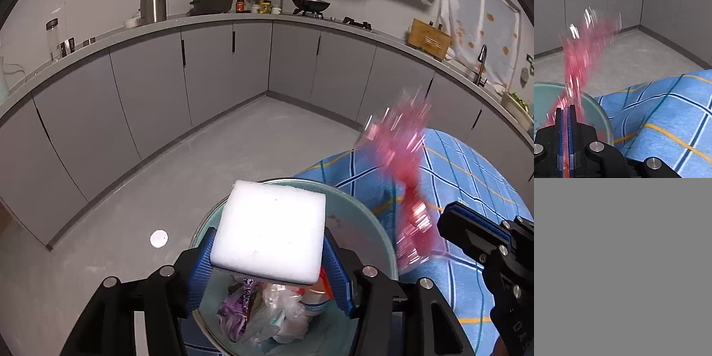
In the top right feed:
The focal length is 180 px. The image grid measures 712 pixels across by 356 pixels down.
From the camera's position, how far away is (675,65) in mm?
1518

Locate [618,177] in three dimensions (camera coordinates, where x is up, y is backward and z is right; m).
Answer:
(-0.035, -0.068, 0.000)

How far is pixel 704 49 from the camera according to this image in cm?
142.9

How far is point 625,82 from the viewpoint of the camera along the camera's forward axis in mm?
1276

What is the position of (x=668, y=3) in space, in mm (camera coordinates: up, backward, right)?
(713, -1483, 442)

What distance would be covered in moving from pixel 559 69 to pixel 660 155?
3.871ft

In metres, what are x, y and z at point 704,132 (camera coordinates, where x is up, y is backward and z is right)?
(-0.066, -0.253, 0.125)

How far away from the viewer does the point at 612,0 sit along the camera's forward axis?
140.7 centimetres

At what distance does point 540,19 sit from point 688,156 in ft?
3.887

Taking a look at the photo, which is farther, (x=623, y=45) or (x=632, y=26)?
(x=632, y=26)

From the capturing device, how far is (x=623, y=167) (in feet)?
0.243

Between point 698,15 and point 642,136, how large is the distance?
1.393 m

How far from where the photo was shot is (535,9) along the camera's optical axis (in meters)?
0.996

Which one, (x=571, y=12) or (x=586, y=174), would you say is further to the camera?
(x=571, y=12)

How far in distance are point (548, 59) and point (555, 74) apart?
20.2 centimetres

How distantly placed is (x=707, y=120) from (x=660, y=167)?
22.9cm

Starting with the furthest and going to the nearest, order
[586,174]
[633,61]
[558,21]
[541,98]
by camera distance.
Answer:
1. [633,61]
2. [558,21]
3. [541,98]
4. [586,174]

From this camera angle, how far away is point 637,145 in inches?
9.19

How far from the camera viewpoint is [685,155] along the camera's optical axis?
0.726ft

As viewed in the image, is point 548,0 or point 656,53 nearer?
point 548,0

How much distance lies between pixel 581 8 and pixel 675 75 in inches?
34.63

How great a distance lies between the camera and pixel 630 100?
0.432 metres

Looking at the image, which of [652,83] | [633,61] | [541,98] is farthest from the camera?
[633,61]
